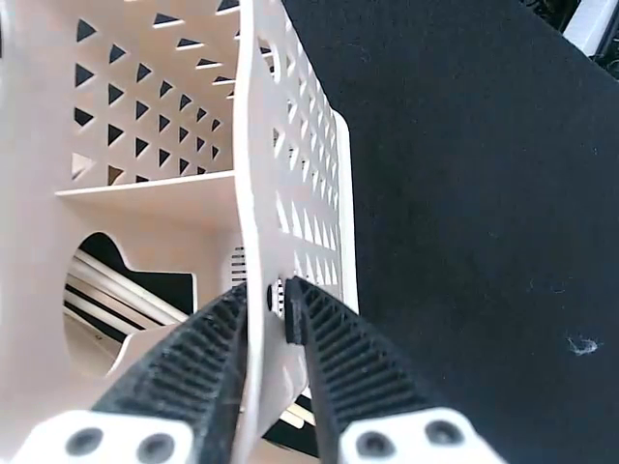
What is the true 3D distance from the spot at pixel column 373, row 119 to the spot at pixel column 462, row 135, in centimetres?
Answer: about 6.3 centimetres
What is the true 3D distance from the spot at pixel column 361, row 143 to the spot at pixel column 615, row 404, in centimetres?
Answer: about 26.0 centimetres
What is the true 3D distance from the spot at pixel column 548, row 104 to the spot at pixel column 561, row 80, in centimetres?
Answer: about 2.1 centimetres
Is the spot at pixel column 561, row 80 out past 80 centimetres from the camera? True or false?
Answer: false
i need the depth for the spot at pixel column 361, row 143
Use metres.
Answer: about 0.286 metres
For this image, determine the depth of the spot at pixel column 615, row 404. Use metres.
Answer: about 0.311 metres
